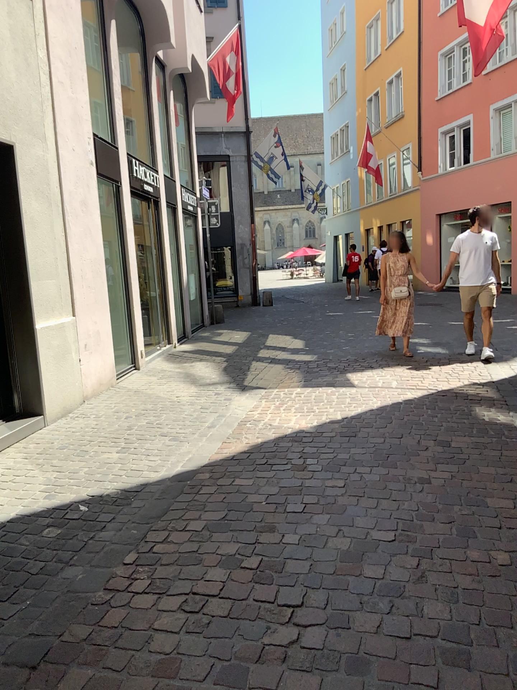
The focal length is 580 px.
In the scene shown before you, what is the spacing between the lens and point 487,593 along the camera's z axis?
227 cm

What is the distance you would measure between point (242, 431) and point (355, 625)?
113 inches

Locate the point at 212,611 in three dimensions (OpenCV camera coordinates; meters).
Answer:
(-0.18, 1.04, 2.23)

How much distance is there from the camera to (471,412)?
4723 millimetres

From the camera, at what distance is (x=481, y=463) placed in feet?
11.8

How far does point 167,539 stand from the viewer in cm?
286

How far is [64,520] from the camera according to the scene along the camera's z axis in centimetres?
312

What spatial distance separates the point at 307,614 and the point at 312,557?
40 cm

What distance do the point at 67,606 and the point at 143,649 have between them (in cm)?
49

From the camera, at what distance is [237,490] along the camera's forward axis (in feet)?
11.1

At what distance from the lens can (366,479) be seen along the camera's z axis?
3.41 metres

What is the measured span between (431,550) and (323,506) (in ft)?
2.15

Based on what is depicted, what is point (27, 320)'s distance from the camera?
4969 mm

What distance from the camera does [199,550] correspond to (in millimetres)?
2713

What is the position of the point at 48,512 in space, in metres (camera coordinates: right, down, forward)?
(-1.17, 0.94, 3.19)

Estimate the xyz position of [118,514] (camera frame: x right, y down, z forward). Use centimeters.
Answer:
(-78, 95, 318)
